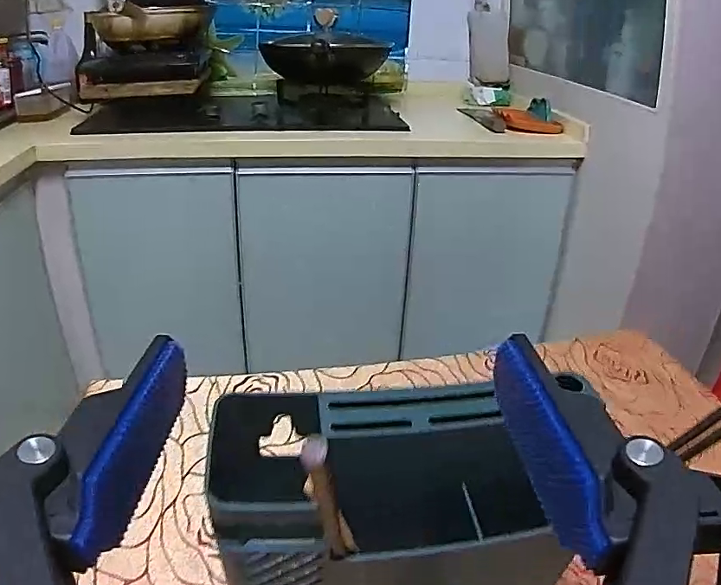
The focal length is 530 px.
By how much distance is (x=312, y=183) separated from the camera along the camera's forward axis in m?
1.042

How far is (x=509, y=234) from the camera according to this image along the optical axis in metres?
1.164

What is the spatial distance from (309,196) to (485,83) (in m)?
0.725

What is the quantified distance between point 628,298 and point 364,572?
89.9 centimetres

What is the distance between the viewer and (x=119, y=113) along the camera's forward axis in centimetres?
111.0

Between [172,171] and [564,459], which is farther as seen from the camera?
[172,171]

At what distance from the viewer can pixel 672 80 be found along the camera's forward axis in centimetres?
75.7

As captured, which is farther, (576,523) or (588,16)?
(588,16)

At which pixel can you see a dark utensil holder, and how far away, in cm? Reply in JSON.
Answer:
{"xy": [424, 572], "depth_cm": 25.9}

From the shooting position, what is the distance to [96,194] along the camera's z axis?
0.986 m

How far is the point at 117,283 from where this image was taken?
3.594 ft

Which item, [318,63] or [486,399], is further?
[318,63]

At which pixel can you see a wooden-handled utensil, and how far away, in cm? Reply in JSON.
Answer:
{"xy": [325, 494], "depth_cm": 16.5}

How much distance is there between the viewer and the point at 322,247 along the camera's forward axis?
3.665 feet

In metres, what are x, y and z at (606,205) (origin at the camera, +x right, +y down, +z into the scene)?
(0.515, -0.166, 1.023)

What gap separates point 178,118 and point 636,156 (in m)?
0.957

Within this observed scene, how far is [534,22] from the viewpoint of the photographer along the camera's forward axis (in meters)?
1.259

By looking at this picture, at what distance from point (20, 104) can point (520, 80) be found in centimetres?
135.0

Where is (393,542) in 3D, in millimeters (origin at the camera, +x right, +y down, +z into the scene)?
(21, 151, 297)
